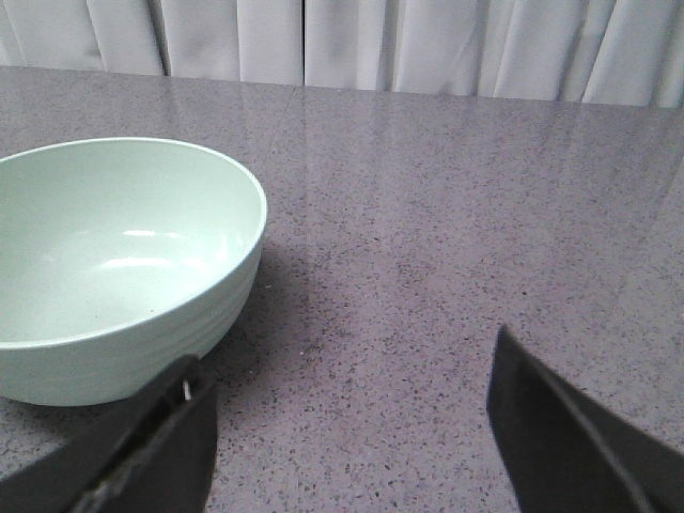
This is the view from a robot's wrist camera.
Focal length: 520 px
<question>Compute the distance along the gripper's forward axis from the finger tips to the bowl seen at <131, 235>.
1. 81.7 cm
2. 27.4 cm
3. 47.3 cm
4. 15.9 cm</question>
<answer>2.</answer>
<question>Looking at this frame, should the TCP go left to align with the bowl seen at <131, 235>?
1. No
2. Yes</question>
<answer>2.</answer>
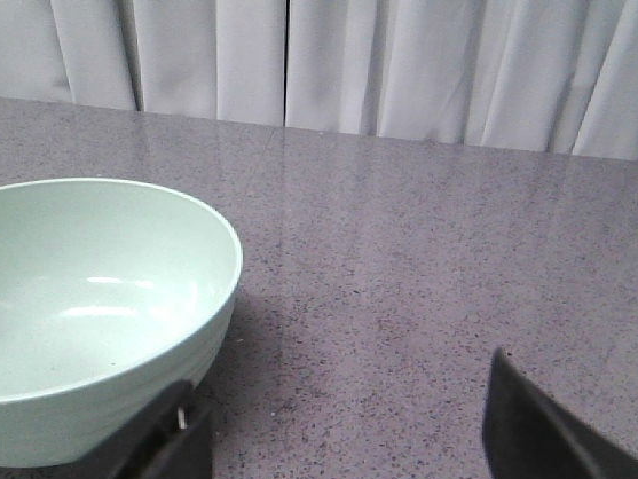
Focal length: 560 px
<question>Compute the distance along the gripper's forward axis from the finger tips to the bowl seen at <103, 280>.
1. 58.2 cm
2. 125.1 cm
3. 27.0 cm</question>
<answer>3.</answer>
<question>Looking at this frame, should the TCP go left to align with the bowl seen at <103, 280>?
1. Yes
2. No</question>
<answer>1.</answer>
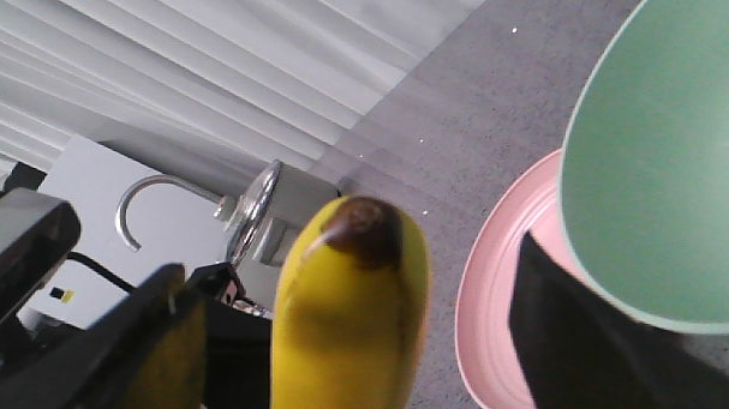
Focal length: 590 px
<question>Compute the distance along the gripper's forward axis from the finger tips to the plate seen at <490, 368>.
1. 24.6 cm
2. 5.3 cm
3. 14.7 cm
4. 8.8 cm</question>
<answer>1.</answer>
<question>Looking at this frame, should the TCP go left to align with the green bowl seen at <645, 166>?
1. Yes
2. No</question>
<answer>2.</answer>
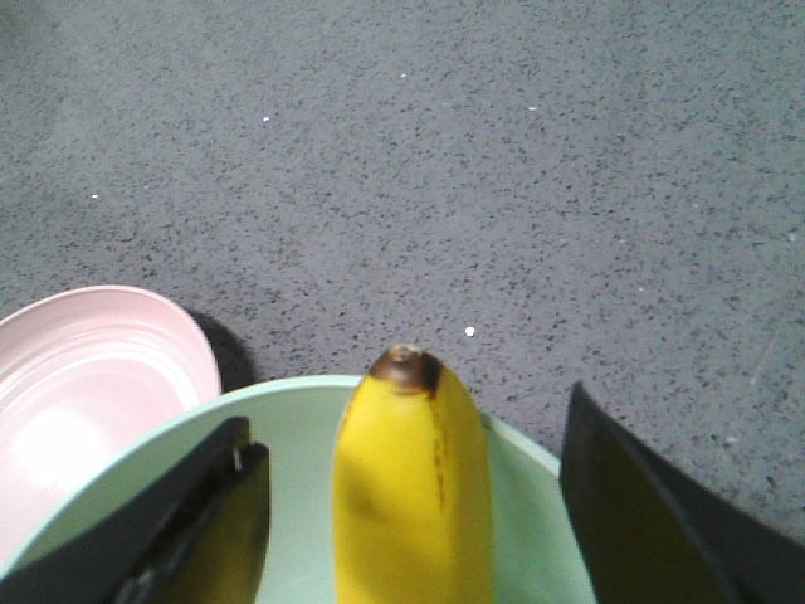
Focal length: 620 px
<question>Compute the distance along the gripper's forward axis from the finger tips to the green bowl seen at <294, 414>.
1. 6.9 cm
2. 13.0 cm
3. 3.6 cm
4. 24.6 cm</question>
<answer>1.</answer>
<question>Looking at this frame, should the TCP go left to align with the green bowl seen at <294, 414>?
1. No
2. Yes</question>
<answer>2.</answer>
